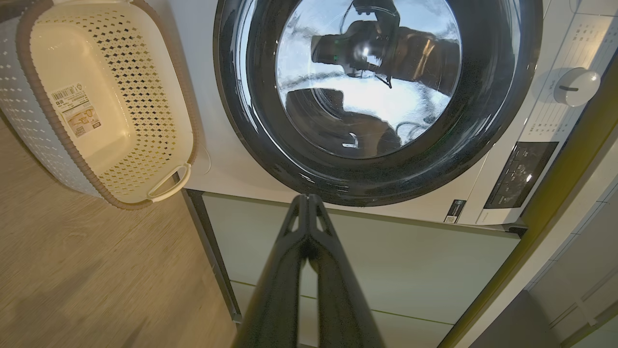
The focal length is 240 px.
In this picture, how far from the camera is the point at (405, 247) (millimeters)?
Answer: Roughly 573 millimeters
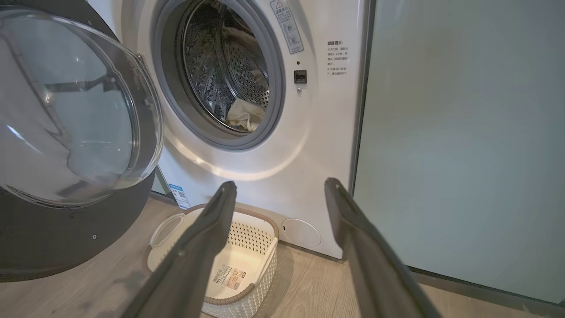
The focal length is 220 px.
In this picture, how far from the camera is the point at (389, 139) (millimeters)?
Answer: Roughly 345 millimeters
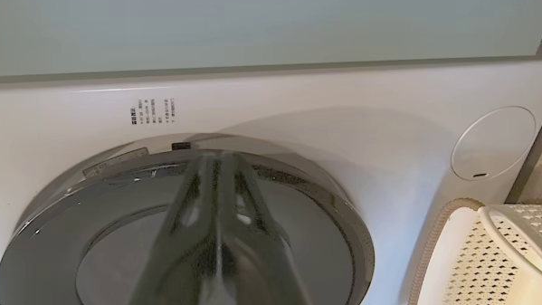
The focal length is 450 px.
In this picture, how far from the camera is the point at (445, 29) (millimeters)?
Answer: Roughly 461 millimeters
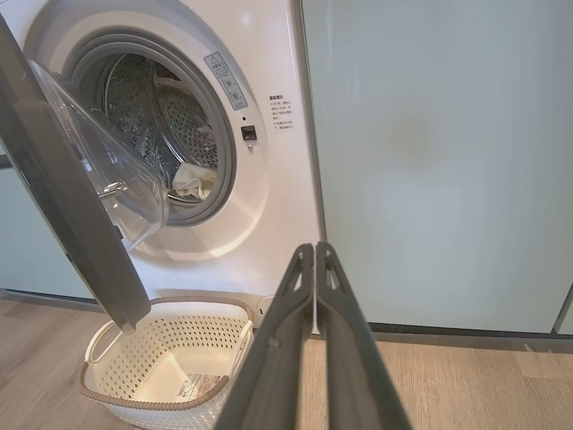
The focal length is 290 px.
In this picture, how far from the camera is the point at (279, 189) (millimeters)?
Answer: Roughly 485 millimeters
